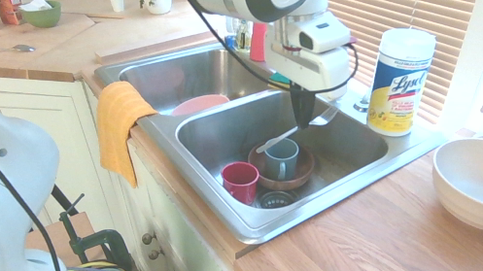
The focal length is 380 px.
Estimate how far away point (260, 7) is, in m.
0.497
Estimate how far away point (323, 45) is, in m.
0.569
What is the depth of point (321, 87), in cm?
62.0
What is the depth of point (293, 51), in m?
0.633
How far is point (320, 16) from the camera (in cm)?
59.3
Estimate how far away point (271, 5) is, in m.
0.494
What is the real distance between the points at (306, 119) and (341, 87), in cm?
13.2
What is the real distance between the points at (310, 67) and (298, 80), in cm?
4.5
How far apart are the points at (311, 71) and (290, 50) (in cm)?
5.1
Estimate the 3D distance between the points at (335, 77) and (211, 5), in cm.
21.4
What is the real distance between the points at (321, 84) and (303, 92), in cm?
7.3
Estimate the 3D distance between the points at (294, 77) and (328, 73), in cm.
10.2
